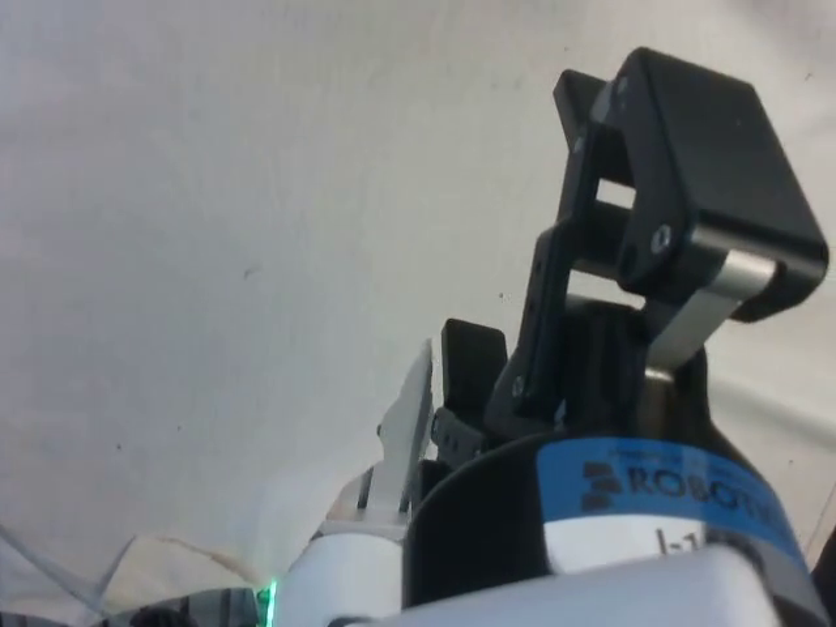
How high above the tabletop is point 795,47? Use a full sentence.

Point 795,47 is 0.0 inches above the tabletop.

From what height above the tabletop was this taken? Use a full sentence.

The camera is 21.8 inches above the tabletop.

